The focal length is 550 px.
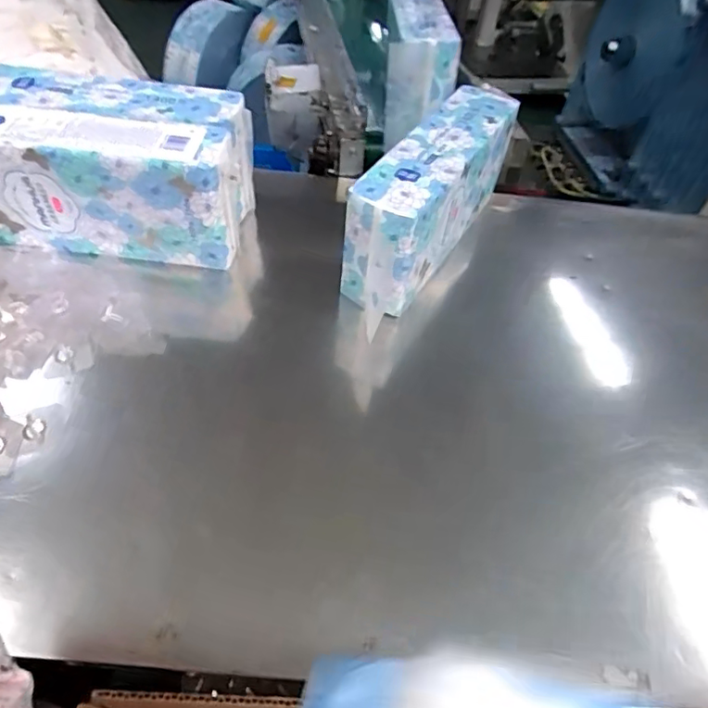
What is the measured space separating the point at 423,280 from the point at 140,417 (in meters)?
0.392

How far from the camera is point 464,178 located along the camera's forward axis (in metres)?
0.683

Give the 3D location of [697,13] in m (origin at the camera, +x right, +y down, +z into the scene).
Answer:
(0.846, -0.840, 1.361)

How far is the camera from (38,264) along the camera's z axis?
2.235ft

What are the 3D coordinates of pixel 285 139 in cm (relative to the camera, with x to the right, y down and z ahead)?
(-14.5, -45.5, 117.2)

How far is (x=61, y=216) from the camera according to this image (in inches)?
26.77

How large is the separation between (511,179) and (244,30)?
3.972 ft

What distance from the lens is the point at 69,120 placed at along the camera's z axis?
62.8 cm

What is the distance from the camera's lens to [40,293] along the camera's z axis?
67.5 centimetres

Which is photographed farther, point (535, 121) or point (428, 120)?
point (535, 121)

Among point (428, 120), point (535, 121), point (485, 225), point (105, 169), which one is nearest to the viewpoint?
point (105, 169)

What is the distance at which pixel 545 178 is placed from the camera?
2.046 meters

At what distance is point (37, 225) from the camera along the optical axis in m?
0.689

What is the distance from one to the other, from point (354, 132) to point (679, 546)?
699 mm

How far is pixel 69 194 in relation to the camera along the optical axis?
653 mm

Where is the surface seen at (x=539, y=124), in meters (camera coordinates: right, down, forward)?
(0.746, -0.921, 2.216)

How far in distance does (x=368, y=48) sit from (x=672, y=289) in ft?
4.648

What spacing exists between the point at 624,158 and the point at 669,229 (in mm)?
1108

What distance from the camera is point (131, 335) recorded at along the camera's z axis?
0.672m

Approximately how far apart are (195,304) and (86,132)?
0.262 meters

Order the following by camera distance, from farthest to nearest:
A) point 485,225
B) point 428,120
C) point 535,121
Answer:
point 535,121, point 485,225, point 428,120

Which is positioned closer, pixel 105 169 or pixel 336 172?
pixel 105 169

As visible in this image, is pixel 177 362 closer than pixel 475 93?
Yes
